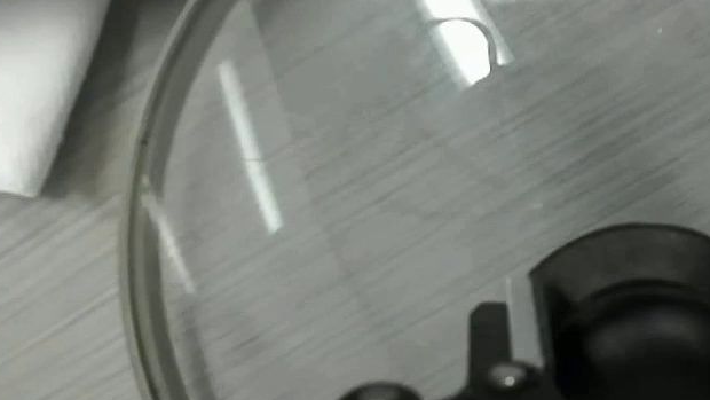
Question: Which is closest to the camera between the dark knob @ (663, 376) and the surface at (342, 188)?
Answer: dark knob @ (663, 376)

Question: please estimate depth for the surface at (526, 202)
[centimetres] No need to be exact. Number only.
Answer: 21

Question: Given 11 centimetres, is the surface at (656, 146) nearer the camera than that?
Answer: no

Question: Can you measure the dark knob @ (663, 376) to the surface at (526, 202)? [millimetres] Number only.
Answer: 76

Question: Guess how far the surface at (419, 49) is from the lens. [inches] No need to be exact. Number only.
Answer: 8

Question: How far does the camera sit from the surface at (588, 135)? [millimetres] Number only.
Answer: 203

